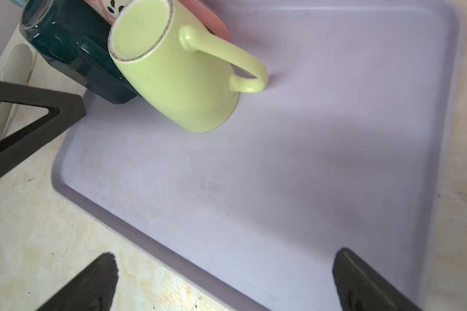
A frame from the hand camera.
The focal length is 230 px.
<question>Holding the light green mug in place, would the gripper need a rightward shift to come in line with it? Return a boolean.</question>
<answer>False</answer>
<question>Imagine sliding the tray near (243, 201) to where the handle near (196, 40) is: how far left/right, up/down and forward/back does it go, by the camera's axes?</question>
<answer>3.6 cm to the left, 11.5 cm up, 4.8 cm back</answer>
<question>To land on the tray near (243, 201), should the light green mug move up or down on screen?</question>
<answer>Down</answer>
